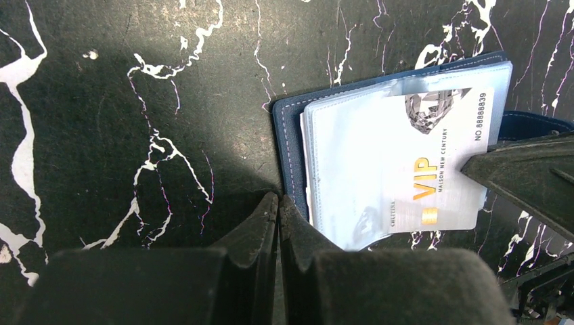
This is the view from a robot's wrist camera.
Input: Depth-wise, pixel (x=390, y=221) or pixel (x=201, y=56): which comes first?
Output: Pixel (x=201, y=56).
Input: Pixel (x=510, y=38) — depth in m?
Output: Around 0.186 m.
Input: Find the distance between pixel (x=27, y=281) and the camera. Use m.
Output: Around 0.116 m.
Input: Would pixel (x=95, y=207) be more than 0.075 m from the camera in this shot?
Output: Yes.
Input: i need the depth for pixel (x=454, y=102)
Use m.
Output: Around 0.146 m.
